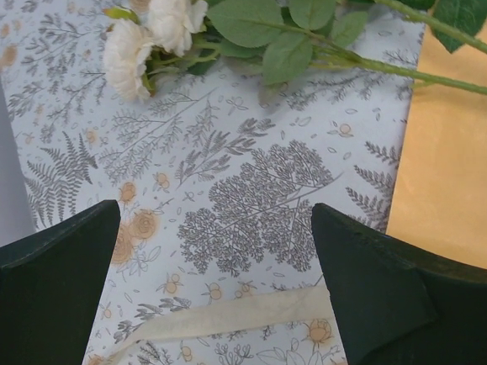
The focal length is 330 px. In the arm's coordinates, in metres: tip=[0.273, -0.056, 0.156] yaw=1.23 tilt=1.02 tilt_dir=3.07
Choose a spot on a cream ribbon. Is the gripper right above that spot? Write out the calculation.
Cream ribbon: pixel (224, 314)
Spot straight below the gripper: (282, 205)
Error right in the picture ≈ -0.055 m
Error up in the picture ≈ -0.097 m
Picture right, in the arm's axes = (cos(yaw), sin(yaw)) = (cos(1.23), sin(1.23)) = (0.334, 0.942)
Picture up, in the arm's axes = (-sin(yaw), cos(yaw)) = (-0.942, 0.334)
Move = error right × picture right + error up × picture up = -0.055 × (0.334, 0.942) + (-0.097) × (-0.942, 0.334) = (0.073, -0.084) m
Target = tip + move = (0.273, -0.056) + (0.073, -0.084) = (0.346, -0.140) m
Length of the move = √(0.073² + (-0.084)²) = 0.111 m
Lined up (within 0.02 m)? 0.111 ≥ 0.02, so no
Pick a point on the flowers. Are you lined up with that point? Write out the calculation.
Flowers: pixel (166, 16)
Spot straight below the gripper: (282, 205)
Error right in the picture ≈ -0.078 m
Error up in the picture ≈ 0.153 m
Picture right, in the arm's axes = (cos(yaw), sin(yaw)) = (cos(1.23), sin(1.23)) = (0.334, 0.942)
Picture up, in the arm's axes = (-sin(yaw), cos(yaw)) = (-0.942, 0.334)
Move = error right × picture right + error up × picture up = -0.078 × (0.334, 0.942) + 0.153 × (-0.942, 0.334) = (-0.170, -0.022) m
Target = tip + move = (0.273, -0.056) + (-0.170, -0.022) = (0.103, -0.078) m
Length of the move = √((-0.170)² + (-0.022)²) = 0.171 m
Lined up (within 0.02 m)? 0.171 ≥ 0.02, so no
